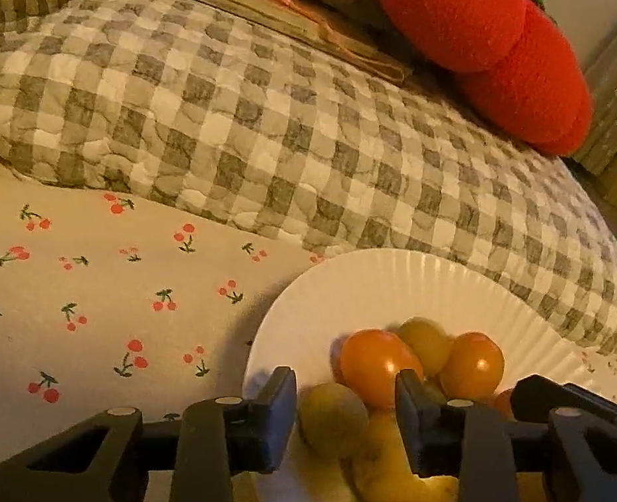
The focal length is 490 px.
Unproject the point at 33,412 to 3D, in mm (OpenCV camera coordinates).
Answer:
(-108, 61, 163)

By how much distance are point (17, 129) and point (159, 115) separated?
79mm

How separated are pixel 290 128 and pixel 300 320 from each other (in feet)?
0.390

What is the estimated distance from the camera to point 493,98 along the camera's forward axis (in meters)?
0.371

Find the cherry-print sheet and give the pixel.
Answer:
(31, 311)

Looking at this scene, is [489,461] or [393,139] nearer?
[489,461]

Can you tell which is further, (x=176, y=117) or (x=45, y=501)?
(x=176, y=117)

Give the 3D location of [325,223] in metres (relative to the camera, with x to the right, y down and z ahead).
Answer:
(0.009, -0.015, 0.281)

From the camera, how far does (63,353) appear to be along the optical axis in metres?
0.185

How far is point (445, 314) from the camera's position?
255mm

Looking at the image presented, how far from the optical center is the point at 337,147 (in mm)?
279

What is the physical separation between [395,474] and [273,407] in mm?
74

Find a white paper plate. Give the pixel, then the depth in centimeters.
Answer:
(427, 272), 25.7 centimeters

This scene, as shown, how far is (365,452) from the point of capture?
6.65 inches

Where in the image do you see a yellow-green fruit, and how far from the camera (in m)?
(333, 417), 0.170 m

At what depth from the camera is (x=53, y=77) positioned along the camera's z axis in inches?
8.74

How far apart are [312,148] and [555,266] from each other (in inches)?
7.73

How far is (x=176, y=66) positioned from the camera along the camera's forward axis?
0.828 feet

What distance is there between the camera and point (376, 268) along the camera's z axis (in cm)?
24.3
